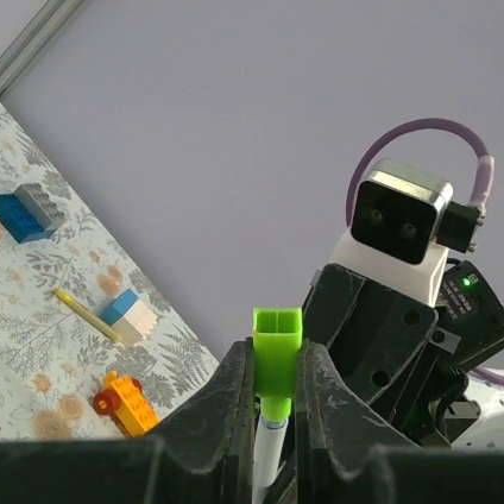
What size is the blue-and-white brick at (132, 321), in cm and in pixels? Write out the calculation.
Real size ≈ 6.5 cm
Opposite edges: (114, 299), (146, 337)
Size in pixels = √((146 − 114)² + (337 − 299)²) = 50 px
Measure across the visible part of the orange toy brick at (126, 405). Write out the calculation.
Real size ≈ 4.5 cm
Opposite edges: (115, 420), (141, 388)
Size in pixels = √((141 − 115)² + (420 − 388)²) = 41 px
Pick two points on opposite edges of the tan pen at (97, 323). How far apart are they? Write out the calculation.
Real size ≈ 10.9 cm
Opposite edges: (54, 289), (122, 343)
Size in pixels = √((122 − 54)² + (343 − 289)²) = 87 px
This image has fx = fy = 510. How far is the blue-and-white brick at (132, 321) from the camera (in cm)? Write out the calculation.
Distance from the camera = focal length × real size ÷ size in pixels = 510 × 6.5 ÷ 50 = 66.3 cm
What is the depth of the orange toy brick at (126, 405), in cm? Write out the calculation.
Distance from the camera = focal length × real size ÷ size in pixels = 510 × 4.5 ÷ 41 = 56.0 cm
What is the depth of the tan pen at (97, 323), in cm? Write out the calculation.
Distance from the camera = focal length × real size ÷ size in pixels = 510 × 10.9 ÷ 87 = 63.9 cm
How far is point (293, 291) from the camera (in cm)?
84.6
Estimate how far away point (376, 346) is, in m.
0.233
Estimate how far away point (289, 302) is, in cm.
85.2
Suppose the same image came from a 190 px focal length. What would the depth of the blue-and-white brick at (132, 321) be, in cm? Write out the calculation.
Distance from the camera = focal length × real size ÷ size in pixels = 190 × 6.5 ÷ 50 = 24.7 cm
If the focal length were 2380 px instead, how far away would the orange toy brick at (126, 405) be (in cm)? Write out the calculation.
Distance from the camera = focal length × real size ÷ size in pixels = 2380 × 4.5 ÷ 41 = 261.2 cm
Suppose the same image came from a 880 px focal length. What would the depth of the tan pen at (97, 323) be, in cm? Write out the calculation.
Distance from the camera = focal length × real size ÷ size in pixels = 880 × 10.9 ÷ 87 = 110.3 cm
